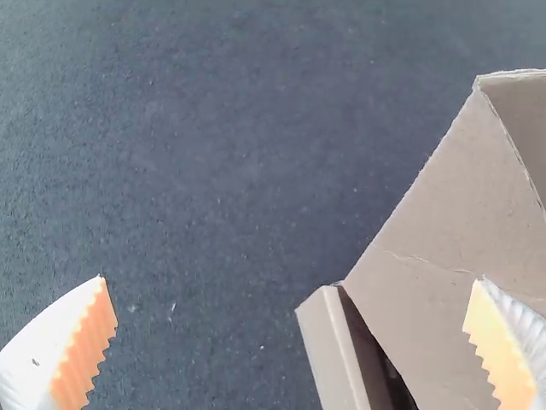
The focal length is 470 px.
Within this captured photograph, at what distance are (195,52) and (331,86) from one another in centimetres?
10.4

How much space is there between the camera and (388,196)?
305 millimetres

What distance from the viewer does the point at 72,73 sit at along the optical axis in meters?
0.309

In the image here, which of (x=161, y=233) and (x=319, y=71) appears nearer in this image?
(x=161, y=233)

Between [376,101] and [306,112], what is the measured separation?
0.054 meters

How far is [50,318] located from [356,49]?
31.1 cm

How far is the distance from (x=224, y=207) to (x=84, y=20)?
0.696 ft

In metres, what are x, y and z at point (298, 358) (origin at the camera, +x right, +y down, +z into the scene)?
(0.002, 0.084, 0.262)

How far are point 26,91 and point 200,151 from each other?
0.158 m

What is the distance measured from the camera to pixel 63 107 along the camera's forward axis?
0.978ft

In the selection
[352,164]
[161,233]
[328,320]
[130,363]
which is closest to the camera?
[328,320]

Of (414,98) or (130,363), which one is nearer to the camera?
(130,363)

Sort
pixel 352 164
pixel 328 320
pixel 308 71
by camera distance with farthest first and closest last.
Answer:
1. pixel 308 71
2. pixel 352 164
3. pixel 328 320

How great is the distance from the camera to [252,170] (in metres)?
0.299

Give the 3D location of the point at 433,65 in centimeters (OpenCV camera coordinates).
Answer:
(11.4, -12.1, 35.4)

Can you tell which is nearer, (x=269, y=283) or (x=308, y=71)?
(x=269, y=283)

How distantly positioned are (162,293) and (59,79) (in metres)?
0.187

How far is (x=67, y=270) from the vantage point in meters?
0.260

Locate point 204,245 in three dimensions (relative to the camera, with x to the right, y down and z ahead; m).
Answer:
(-0.054, 0.019, 0.278)

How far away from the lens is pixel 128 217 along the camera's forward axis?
0.910 feet

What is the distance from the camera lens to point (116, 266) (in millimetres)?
266

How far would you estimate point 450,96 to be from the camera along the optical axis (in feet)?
1.130

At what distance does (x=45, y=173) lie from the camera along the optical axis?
0.279 meters
